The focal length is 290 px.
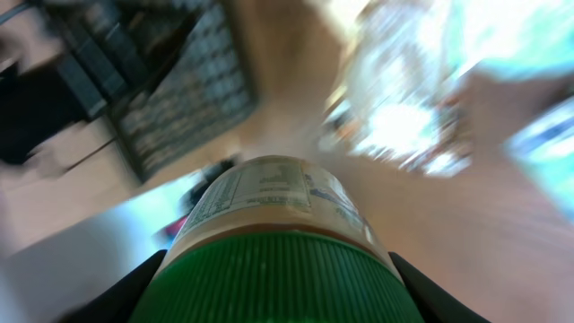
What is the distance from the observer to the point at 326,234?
67 millimetres

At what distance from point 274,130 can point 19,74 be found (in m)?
0.40

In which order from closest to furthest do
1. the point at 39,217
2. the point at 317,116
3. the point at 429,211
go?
the point at 429,211
the point at 317,116
the point at 39,217

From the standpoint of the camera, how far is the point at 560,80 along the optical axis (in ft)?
0.57

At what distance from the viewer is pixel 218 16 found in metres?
0.48

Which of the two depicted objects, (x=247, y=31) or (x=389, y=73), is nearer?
(x=389, y=73)

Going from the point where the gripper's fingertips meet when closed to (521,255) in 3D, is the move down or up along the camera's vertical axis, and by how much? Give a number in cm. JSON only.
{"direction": "down", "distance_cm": 4.6}

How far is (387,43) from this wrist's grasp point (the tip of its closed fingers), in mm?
201

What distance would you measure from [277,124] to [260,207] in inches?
19.28

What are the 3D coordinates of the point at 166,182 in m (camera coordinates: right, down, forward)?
(-0.370, 0.070, 0.907)

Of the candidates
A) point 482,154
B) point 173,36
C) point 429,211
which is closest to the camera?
point 482,154

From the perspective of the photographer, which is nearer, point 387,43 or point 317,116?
point 387,43

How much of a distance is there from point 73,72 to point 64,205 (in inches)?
29.00

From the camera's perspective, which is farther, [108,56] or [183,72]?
[183,72]

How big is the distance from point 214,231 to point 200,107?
46.6 cm

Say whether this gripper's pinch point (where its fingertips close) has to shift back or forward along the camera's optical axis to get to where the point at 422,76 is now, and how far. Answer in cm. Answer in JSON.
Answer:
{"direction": "forward", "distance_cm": 13.3}

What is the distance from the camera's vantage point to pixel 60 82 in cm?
24.1

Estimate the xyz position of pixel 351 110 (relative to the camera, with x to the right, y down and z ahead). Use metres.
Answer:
(0.066, -0.049, 0.291)

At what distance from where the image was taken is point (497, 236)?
10.10 inches

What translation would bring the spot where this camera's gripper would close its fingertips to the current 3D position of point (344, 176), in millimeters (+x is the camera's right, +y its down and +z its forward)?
(90, -11, 338)

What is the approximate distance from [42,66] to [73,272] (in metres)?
3.64

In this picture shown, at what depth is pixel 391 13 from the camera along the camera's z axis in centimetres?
21.4

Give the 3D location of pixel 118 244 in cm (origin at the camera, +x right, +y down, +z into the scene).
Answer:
(-191.9, 97.5, 333.8)

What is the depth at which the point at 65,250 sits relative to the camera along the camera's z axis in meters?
2.97

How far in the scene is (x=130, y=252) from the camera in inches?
134.05

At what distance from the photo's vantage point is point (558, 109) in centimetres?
16.2

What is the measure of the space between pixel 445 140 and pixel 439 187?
0.06 metres
